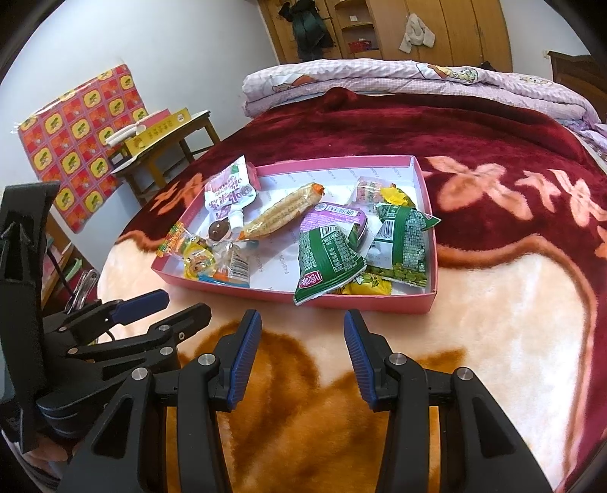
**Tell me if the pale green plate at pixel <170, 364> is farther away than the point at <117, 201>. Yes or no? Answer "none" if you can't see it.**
none

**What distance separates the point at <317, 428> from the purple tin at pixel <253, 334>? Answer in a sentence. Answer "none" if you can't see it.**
none

**Locate a pink shallow tray and estimate the distance from the camera (millimetres). Answer "none" if you can't see it.**
<379, 301>, 145 mm

